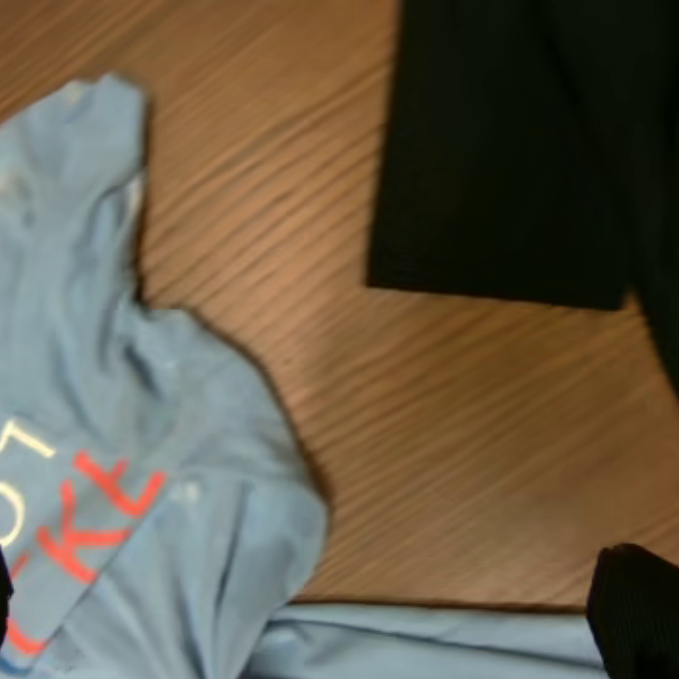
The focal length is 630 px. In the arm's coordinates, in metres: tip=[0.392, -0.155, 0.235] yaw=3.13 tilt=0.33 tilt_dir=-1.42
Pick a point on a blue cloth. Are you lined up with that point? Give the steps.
Blue cloth: at (53, 424)
Going straight down, the gripper lands at: (325, 363)
Offset right in the image: about -0.152 m
Offset up in the image: about -0.037 m
Image right, in the arm's axes = (cos(yaw), sin(yaw)) = (cos(3.13), sin(3.13)) = (-1.000, 0.012)
Image up, in the arm's axes = (-sin(yaw), cos(yaw)) = (-0.012, -1.000)
Move = offset right * image right + offset up * image up = -0.152 * (-1.000, 0.012) + (-0.037) * (-0.012, -1.000) = (0.152, 0.035) m
Target = tip + move = (0.392, -0.155) + (0.152, 0.035) = (0.544, -0.120) m
Distance to move = sqrt(0.152^2 + 0.035^2) = 0.156 m
Lined up (within 0.02 m)? 0.156 >= 0.02, so no
